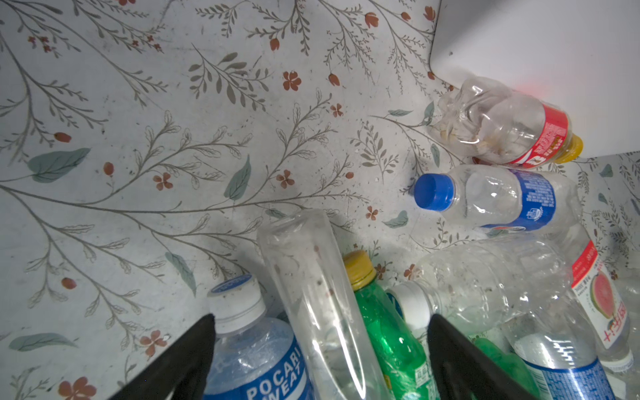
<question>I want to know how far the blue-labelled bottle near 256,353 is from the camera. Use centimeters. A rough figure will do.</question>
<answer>12</answer>
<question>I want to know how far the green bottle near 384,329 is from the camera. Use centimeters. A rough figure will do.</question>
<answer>15</answer>
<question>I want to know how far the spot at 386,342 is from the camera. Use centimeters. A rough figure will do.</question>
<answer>14</answer>
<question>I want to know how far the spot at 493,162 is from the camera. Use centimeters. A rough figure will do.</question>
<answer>22</answer>
